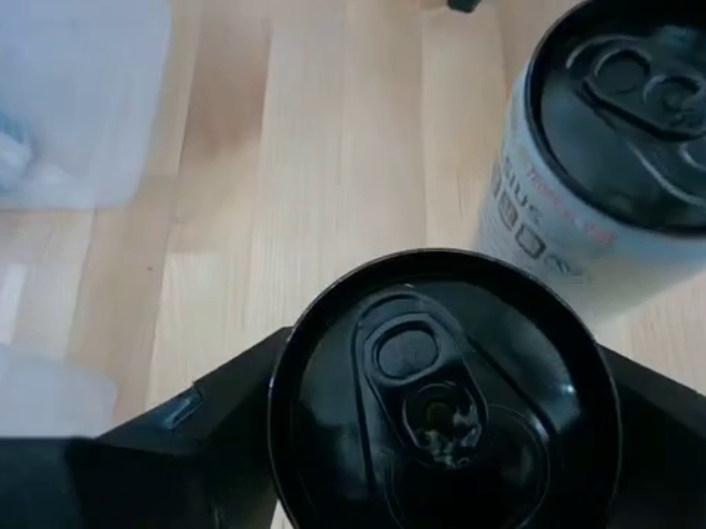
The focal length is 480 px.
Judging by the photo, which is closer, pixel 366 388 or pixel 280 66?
pixel 366 388

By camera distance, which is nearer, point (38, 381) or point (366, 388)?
point (366, 388)

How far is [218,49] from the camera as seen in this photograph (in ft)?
0.986

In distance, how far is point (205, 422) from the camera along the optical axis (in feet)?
0.211

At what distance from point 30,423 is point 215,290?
110mm

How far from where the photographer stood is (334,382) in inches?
2.99

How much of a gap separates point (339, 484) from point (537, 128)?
0.070m

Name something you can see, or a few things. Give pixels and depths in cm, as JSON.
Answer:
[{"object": "white dark-topped can", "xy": [653, 132], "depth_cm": 8.2}]

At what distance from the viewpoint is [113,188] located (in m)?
0.270

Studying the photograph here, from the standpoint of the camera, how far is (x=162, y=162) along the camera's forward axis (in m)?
0.277

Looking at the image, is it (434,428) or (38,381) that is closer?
(434,428)

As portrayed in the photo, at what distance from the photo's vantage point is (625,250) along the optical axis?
85 millimetres

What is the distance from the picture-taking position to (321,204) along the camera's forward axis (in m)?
0.257

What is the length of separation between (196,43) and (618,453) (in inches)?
12.60

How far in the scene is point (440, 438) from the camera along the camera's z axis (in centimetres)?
7.0

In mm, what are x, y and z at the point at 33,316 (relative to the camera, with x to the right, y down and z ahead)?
(-169, 28, 253)

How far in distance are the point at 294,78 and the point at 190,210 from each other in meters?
0.101

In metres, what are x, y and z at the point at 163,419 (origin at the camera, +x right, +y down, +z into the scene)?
(-0.026, 0.021, 0.066)
